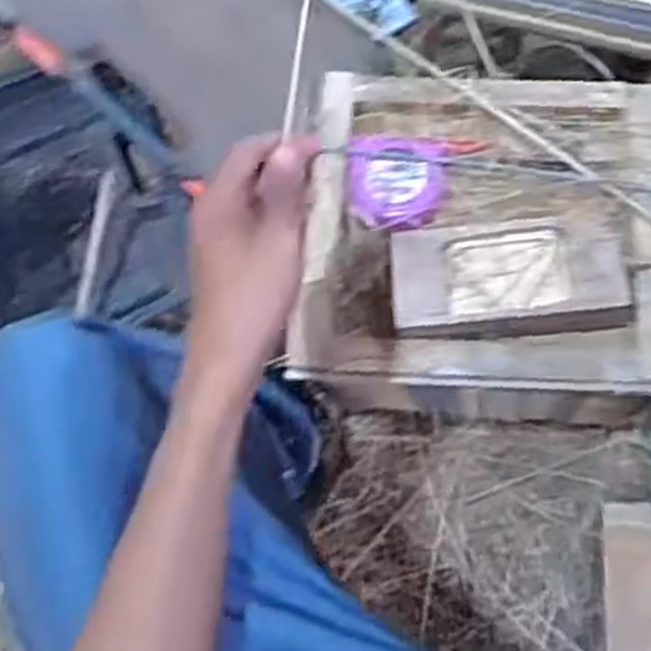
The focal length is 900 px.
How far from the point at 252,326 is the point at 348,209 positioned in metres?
0.280

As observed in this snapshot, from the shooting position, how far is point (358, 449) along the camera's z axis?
3.105 ft

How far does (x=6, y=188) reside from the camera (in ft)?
3.231

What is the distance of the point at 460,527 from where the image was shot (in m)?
0.915

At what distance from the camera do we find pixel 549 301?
0.662 metres

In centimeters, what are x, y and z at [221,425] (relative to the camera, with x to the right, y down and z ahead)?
(-4.7, 4.4, 45.5)

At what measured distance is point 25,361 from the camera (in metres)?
0.501

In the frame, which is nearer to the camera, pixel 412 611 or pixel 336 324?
pixel 336 324

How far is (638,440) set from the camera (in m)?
0.918

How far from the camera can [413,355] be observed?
2.292 ft

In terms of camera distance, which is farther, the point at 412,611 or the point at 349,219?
the point at 412,611

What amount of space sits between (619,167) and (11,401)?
454mm

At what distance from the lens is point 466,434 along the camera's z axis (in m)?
0.925

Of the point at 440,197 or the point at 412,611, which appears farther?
the point at 412,611

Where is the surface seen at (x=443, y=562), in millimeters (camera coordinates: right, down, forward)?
(117, 219, 914)

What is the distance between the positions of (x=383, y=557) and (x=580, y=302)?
15.02 inches

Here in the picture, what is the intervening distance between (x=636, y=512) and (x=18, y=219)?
690mm

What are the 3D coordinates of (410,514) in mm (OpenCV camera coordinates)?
(88, 178, 931)

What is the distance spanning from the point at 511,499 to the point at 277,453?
0.279 m

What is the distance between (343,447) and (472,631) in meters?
0.206

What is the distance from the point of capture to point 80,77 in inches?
35.09
